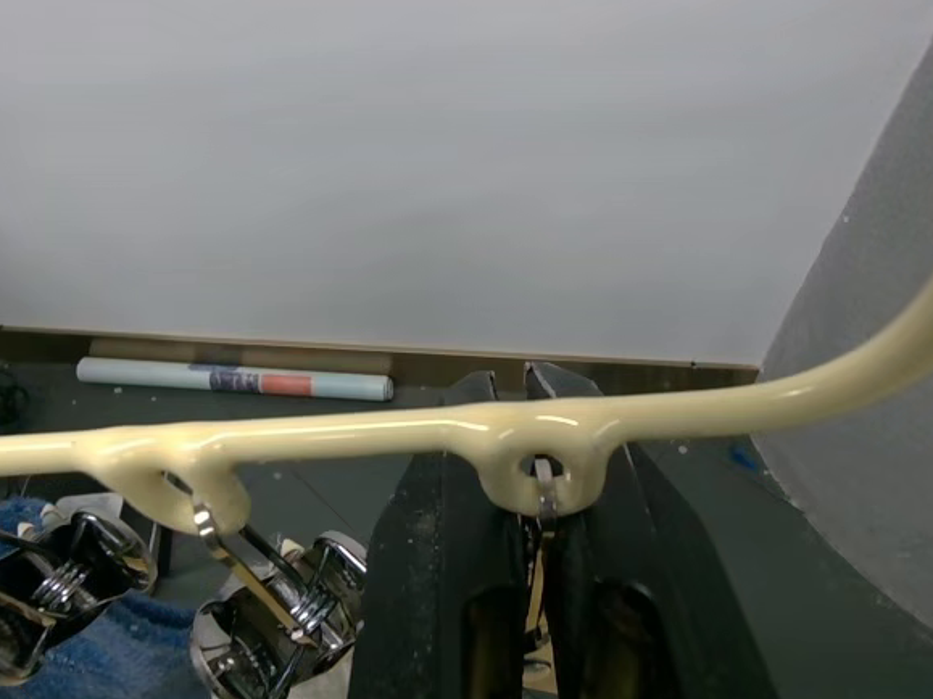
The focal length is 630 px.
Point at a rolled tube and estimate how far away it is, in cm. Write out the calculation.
Pixel: (234, 379)
Edge pixels: (76, 369), (393, 389)
Span in the image = √((393 − 76)² + (389 − 369)²) = 318 px
Actual span ≈ 58.9 cm
Depth = focal length × actual span / span in the image = 630 × 58.9 / 318 = 116.7 cm
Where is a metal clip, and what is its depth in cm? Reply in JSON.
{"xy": [542, 495], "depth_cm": 6.6}
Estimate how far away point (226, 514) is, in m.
0.071
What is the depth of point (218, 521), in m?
0.071
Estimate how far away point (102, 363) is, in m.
1.146
